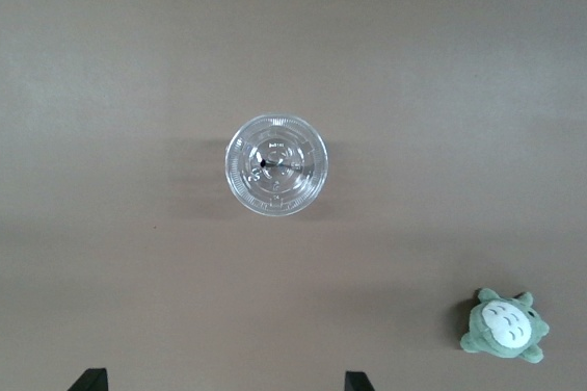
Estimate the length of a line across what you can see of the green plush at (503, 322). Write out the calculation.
True size ≈ 11.0 cm
Endpoints: (469, 317), (547, 330)
Apparent size = sqrt((547 - 469)^2 + (330 - 317)^2) = 79 px
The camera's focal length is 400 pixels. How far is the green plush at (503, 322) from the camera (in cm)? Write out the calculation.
Depth = focal length * true size / apparent size = 400 * 11.0 / 79 = 55.7 cm
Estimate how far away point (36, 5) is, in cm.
48.6
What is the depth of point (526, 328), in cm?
51.3
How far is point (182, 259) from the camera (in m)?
0.556
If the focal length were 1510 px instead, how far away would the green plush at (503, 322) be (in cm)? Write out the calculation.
Depth = focal length * true size / apparent size = 1510 * 11.0 / 79 = 210.3 cm
